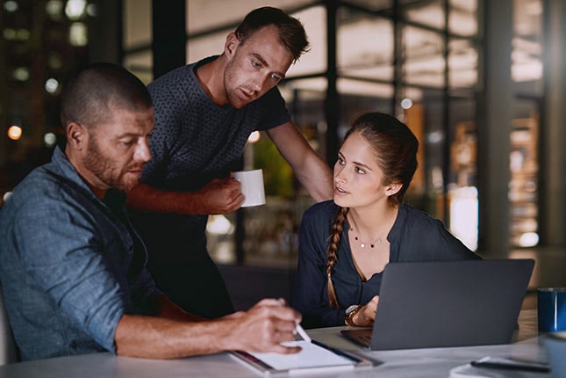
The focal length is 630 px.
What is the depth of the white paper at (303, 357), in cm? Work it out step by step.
Opposite edges: (248, 352), (354, 364)
True size parallel to the image plane ≈ 22.8 cm
Size in the image = sqrt((354 - 248)^2 + (364 - 352)^2) = 107 px
Depth = focal length * true size / size in the image = 630 * 22.8 / 107 = 134.2 cm
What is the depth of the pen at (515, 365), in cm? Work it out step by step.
Opposite edges: (470, 362), (550, 368)
True size parallel to the image plane ≈ 15.8 cm
Size in the image = sqrt((550 - 470)^2 + (368 - 362)^2) = 80 px
Depth = focal length * true size / size in the image = 630 * 15.8 / 80 = 124.4 cm
